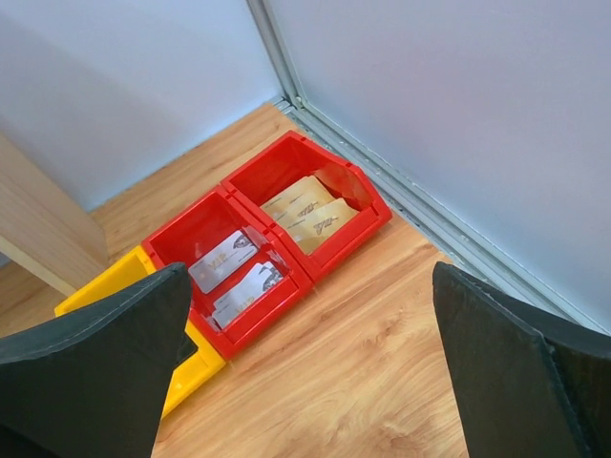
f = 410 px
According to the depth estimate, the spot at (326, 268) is 44 centimeters from the camera.
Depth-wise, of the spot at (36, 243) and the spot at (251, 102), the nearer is the spot at (36, 243).
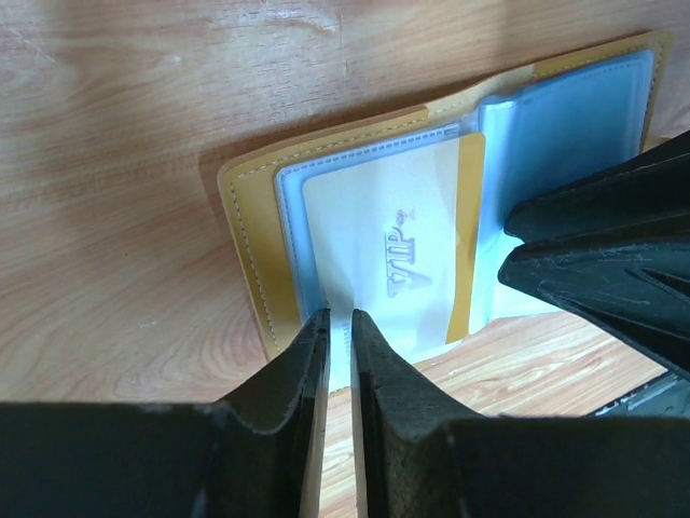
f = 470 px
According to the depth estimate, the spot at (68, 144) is 10 centimeters from the camera.
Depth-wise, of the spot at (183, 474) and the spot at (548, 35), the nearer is the spot at (183, 474).
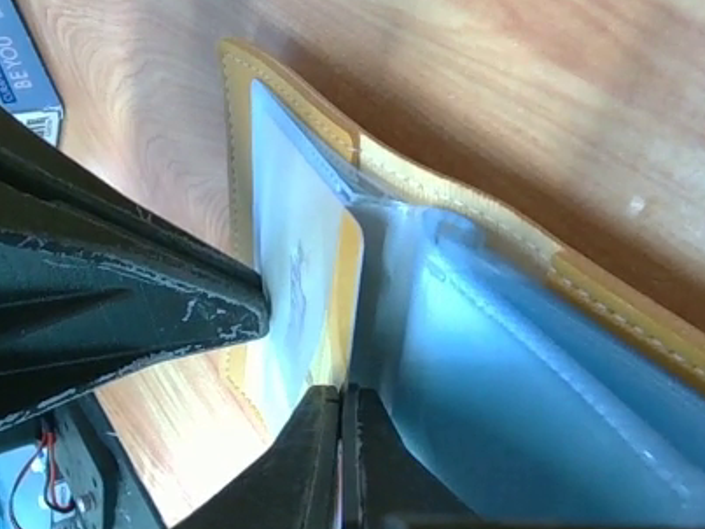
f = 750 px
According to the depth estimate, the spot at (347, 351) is 14 centimeters from the camera.
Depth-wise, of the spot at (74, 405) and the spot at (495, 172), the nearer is the spot at (495, 172).
